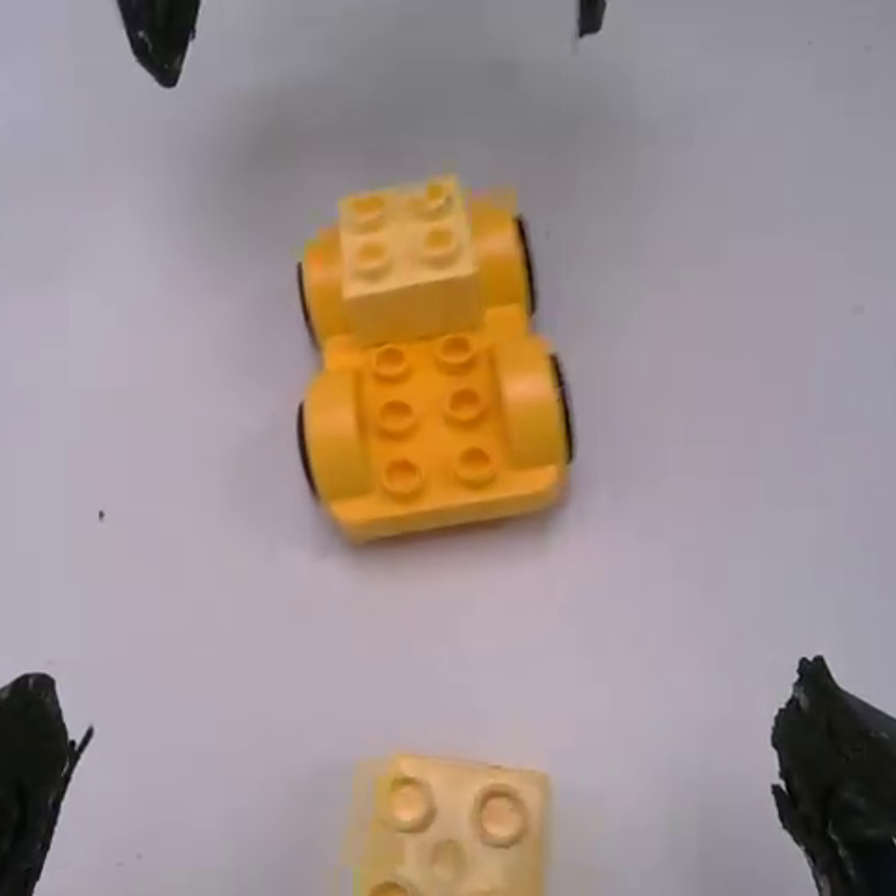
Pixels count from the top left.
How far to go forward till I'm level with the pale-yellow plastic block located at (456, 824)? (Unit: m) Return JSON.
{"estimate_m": 0.012}
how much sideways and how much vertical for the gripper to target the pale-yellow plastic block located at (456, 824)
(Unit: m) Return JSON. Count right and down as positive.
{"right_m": 0.007, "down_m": 0.036}
